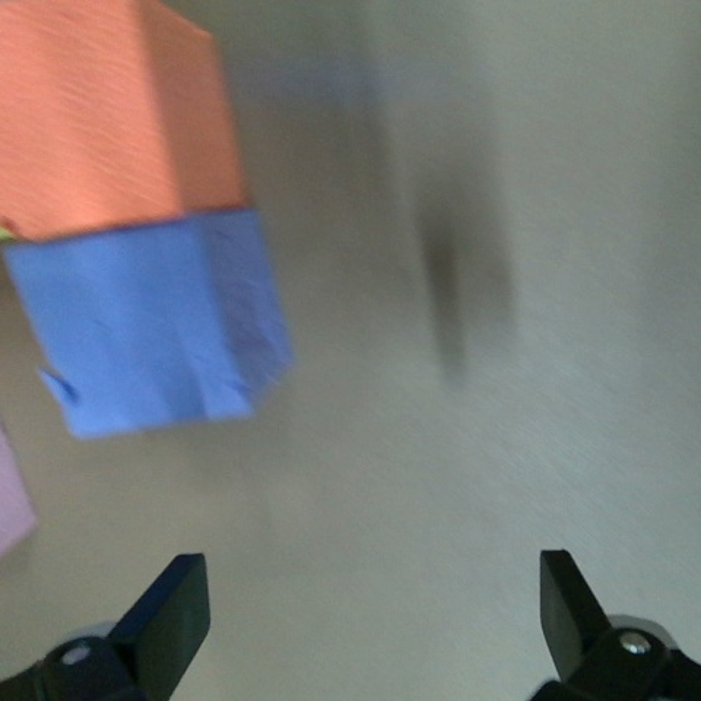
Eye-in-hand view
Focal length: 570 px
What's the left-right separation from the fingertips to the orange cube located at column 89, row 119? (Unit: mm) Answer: left: 76 millimeters
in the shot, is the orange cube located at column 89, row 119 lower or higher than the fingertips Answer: higher
